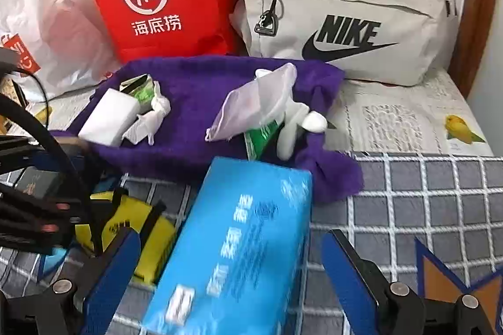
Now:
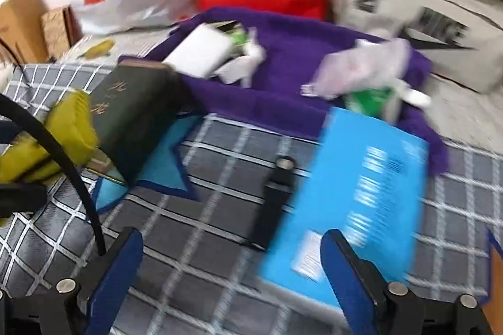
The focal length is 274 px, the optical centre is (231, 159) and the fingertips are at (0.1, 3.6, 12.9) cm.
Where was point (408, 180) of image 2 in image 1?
[278, 224]
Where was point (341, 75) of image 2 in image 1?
[238, 114]
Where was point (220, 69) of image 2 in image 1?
[127, 131]
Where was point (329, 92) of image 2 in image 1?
[228, 133]
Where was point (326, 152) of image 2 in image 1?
[199, 208]
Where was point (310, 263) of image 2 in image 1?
[179, 314]
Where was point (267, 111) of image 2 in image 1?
[168, 166]
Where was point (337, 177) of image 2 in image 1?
[208, 233]
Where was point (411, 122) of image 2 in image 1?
[306, 151]
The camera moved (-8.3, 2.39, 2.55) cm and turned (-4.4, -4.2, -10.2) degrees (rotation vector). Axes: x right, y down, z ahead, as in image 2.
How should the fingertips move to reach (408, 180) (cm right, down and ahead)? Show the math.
Same point in image 1: (278, 224)
Lens distortion: too large to triangulate
Estimated depth ≈ 16.2 cm
Right of the camera ≈ 12.3 cm
Down from the camera ≈ 1.5 cm
From the fingertips = (right, down, depth) − fingertips = (12.3, 1.5, 16.2) − (0.1, 3.6, 12.9) = (12.2, -2.1, 3.3) cm
If I closed now, would that point be between the fingertips? no
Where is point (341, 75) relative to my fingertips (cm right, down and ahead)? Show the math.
Same point in image 1: (238, 114)
Lens distortion: too large to triangulate
Estimated depth ≈ 28.3 cm
Right of the camera ≈ 12.5 cm
Down from the camera ≈ -9.5 cm
From the fingertips = (right, down, depth) − fingertips = (12.5, -9.5, 28.3) − (0.1, 3.6, 12.9) = (12.4, -13.1, 15.4) cm
If I closed now, would that point be between the fingertips? no
